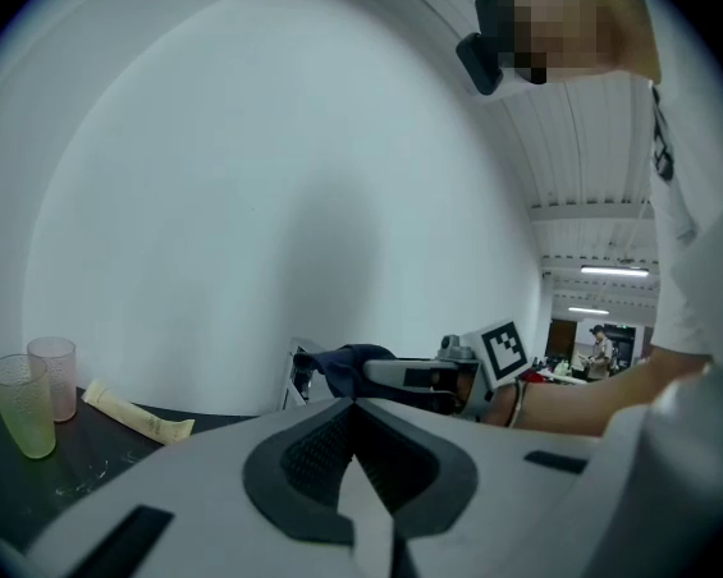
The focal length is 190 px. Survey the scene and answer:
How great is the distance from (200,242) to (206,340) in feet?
0.548

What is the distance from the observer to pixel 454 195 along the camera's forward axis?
728 mm

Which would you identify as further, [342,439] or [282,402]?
[282,402]

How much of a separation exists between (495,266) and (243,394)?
1304 millimetres

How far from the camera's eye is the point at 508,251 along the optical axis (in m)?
1.233

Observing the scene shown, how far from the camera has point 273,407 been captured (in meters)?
0.328

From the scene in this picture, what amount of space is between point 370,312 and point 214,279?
342 mm

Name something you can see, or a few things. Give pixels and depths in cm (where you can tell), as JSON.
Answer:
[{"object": "cloth", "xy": [356, 362], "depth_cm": 21.0}, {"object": "faucet", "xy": [300, 372]}]

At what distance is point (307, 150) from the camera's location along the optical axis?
36.3cm

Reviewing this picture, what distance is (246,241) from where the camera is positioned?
304 millimetres

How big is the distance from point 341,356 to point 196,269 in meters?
0.275

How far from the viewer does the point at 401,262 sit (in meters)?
0.532

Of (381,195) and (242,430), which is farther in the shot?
(381,195)

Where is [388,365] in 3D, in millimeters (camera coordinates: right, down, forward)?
(30, 82, 199)

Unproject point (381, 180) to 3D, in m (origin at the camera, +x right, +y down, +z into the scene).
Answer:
(0.057, -0.292, 0.487)

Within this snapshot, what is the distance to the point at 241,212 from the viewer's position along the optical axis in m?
0.296

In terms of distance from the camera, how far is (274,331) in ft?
1.101

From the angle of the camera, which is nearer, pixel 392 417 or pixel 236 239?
pixel 392 417
